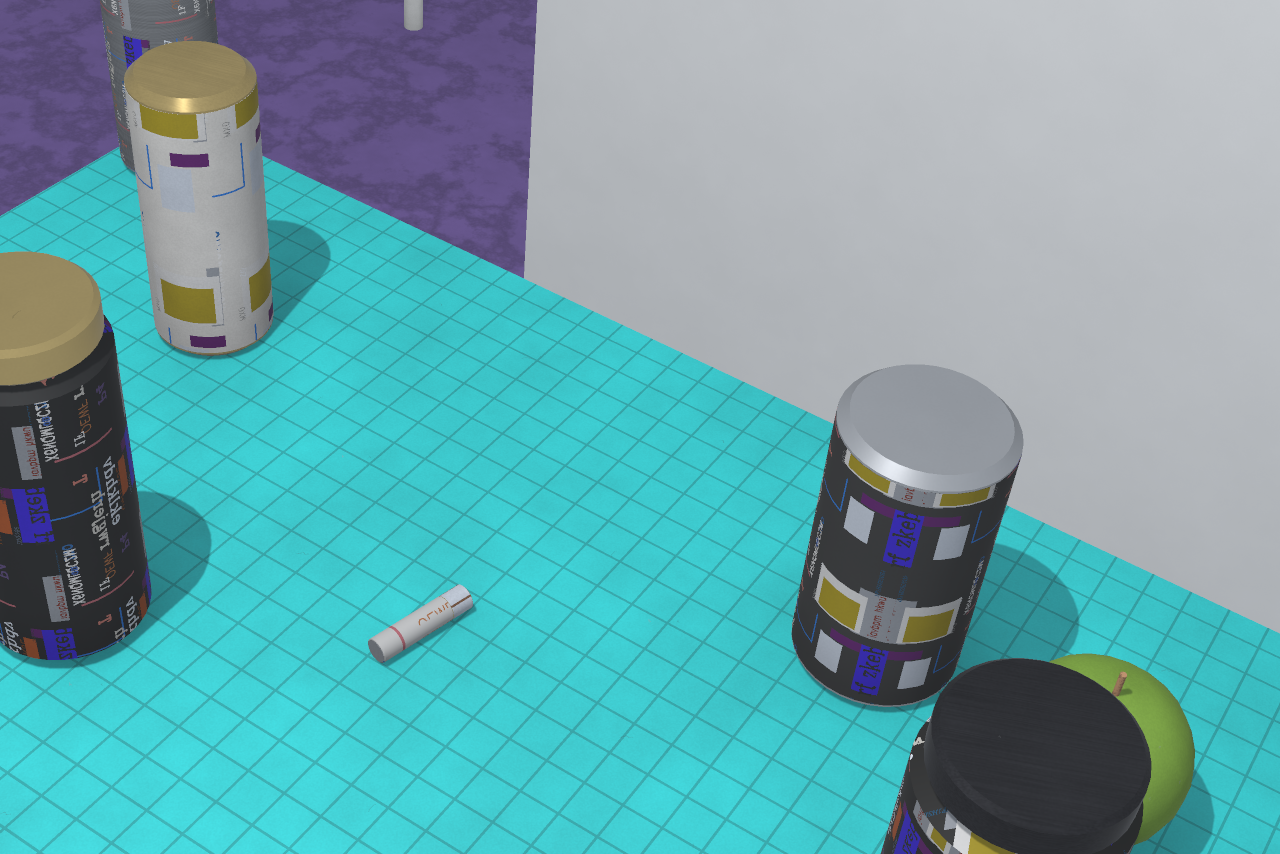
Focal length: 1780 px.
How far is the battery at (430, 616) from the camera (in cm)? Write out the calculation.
Real size ≈ 4.5 cm
Opposite edges: (371, 653), (468, 593)
Size in the image = √((468 - 371)² + (653 - 593)²) = 114 px
Depth = focal length × real size / size in the image = 1780 × 4.5 / 114 = 70.3 cm
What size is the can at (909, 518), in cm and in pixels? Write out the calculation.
Real size ≈ 13.2 cm
Opposite edges: (868, 704), (943, 368)
Size in the image = √((943 - 868)² + (704 - 368)²) = 344 px
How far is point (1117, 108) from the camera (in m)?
1.041
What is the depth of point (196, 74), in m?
0.726
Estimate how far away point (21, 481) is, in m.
0.598
